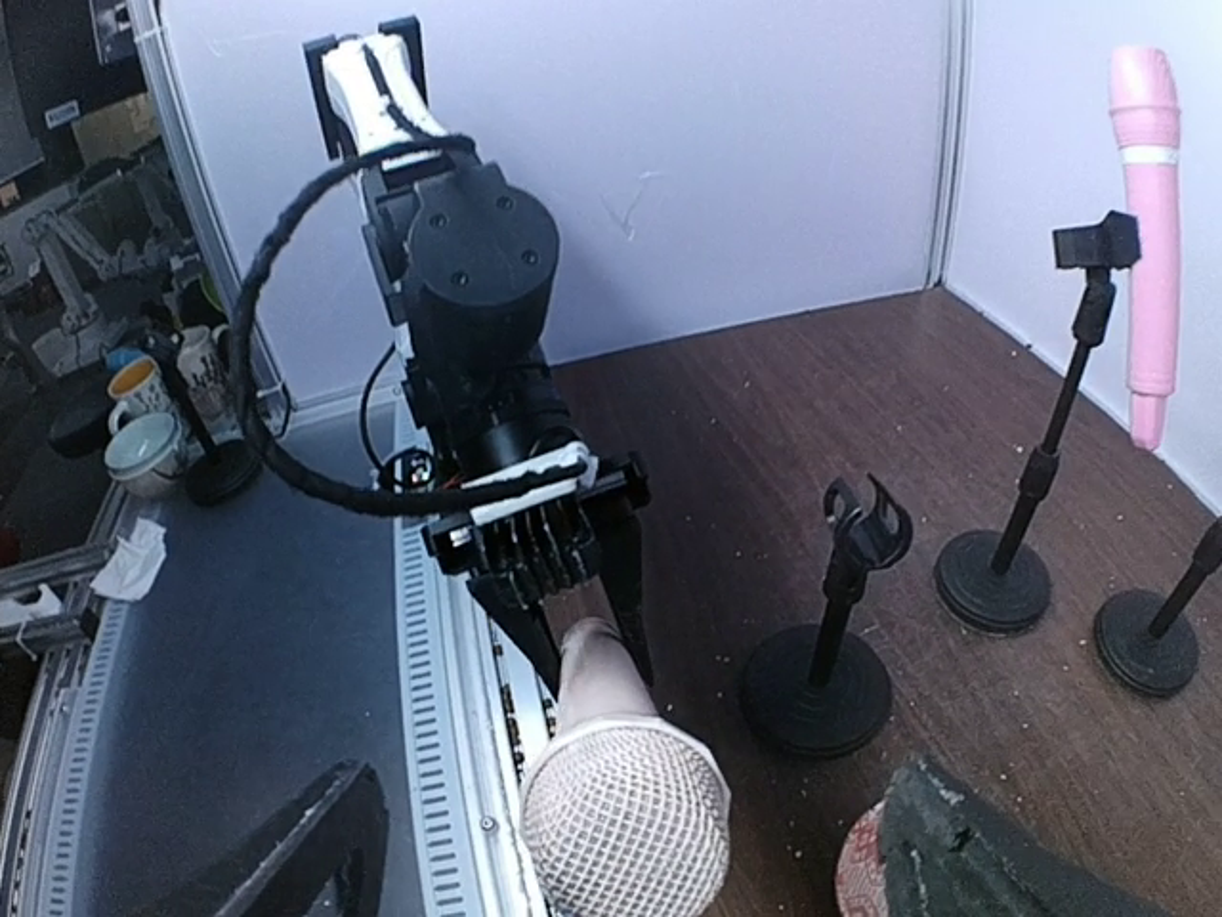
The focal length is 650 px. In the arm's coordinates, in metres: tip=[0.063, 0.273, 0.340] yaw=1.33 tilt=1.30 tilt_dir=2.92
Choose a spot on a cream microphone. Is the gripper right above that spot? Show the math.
Cream microphone: pixel (625, 797)
Where the gripper would land: (645, 859)
Error right in the image ≈ -0.004 m
Error up in the image ≈ 0.015 m
Image right, in the arm's axes = (cos(yaw), sin(yaw)) = (cos(1.33), sin(1.33)) = (0.238, 0.971)
Image up, in the arm's axes = (-sin(yaw), cos(yaw)) = (-0.971, 0.238)
Move = error right · image right + error up · image up = -0.004 · (0.238, 0.971) + 0.015 · (-0.971, 0.238) = (-0.016, 0.000) m
New position = tip + move = (0.063, 0.273) + (-0.016, 0.000) = (0.047, 0.273) m
Length of the move = √((-0.016)² + 0.000²) = 0.016 m
Lined up (within 0.02 m)? 0.016 < 0.02, so yes
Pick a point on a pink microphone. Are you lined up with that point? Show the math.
Pink microphone: pixel (1156, 182)
Where the gripper would land: (645, 859)
Error right in the image ≈ 0.296 m
Error up in the image ≈ 0.246 m
Image right, in the arm's axes = (cos(yaw), sin(yaw)) = (cos(1.33), sin(1.33)) = (0.238, 0.971)
Image up, in the arm's axes = (-sin(yaw), cos(yaw)) = (-0.971, 0.238)
Move = error right · image right + error up · image up = 0.296 · (0.238, 0.971) + 0.246 · (-0.971, 0.238) = (-0.168, 0.346) m
New position = tip + move = (0.063, 0.273) + (-0.168, 0.346) = (-0.105, 0.619) m
Length of the move = √((-0.168)² + 0.346²) = 0.385 m
Lined up (within 0.02 m)? 0.385 ≥ 0.02, so no
